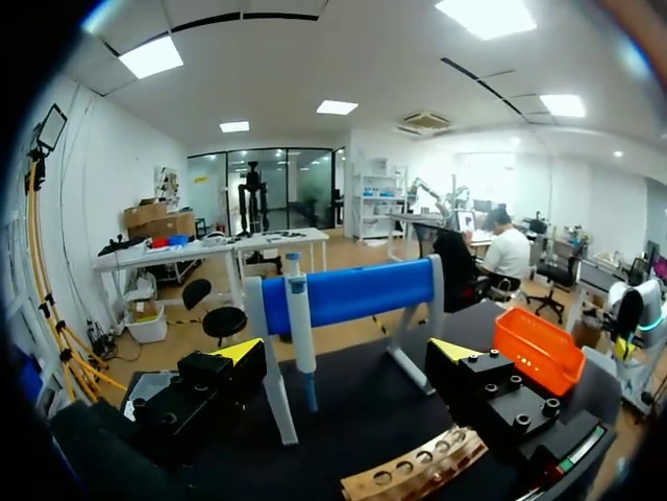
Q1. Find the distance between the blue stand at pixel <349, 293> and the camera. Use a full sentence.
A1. The distance between the lens and the blue stand at pixel <349, 293> is 1.0 feet.

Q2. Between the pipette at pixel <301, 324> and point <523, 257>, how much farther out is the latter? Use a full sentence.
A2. In this image, point <523, 257> is behind the pipette at pixel <301, 324> by roughly 3.6 feet.

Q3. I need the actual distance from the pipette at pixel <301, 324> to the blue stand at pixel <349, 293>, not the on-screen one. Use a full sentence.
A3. The vector from the pipette at pixel <301, 324> to the blue stand at pixel <349, 293> has a length of 0.3 feet.

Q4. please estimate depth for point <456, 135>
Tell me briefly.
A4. The z-distance from the camera to point <456, 135> is 11.7 feet.

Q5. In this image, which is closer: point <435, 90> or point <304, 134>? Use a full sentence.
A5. Between point <304, 134> and point <435, 90>, the nearer to the camera turns out to be point <435, 90>.

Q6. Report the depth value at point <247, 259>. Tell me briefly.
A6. Point <247, 259> lies at roughly 10.3 feet from the camera.

